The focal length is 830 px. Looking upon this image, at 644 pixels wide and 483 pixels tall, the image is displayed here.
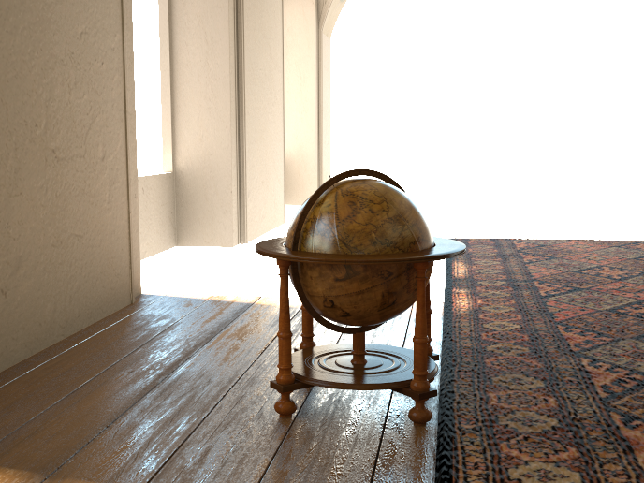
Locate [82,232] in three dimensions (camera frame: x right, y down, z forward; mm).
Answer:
(-2082, -77, 7103)

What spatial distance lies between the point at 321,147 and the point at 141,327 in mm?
13711

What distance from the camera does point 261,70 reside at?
13.8 metres

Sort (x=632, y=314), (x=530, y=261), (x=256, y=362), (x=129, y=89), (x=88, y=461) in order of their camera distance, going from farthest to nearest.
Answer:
(x=530, y=261) → (x=129, y=89) → (x=632, y=314) → (x=256, y=362) → (x=88, y=461)

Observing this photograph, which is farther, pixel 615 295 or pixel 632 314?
pixel 615 295

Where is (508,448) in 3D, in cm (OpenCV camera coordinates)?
(96, 107, 437)

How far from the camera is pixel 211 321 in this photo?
7.43 m

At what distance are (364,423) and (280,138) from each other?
11.1 metres

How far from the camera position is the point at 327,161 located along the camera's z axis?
21.4m

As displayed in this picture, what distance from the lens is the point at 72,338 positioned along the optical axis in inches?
267

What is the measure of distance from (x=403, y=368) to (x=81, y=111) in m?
3.75

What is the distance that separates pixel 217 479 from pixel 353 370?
1.32m

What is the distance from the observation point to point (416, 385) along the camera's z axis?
474 cm

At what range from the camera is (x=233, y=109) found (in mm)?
12421

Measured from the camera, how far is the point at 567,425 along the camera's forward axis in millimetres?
4730

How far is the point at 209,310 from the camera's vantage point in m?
7.92

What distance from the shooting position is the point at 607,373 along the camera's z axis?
5.76m

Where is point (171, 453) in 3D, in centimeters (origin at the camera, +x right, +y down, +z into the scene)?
(-79, 111, 431)

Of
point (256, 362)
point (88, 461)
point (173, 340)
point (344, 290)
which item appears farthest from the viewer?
point (173, 340)

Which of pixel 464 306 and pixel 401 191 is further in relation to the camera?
pixel 464 306

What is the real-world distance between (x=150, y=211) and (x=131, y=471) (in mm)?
7745

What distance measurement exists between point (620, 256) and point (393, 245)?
7413mm

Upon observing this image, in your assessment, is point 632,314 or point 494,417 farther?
point 632,314
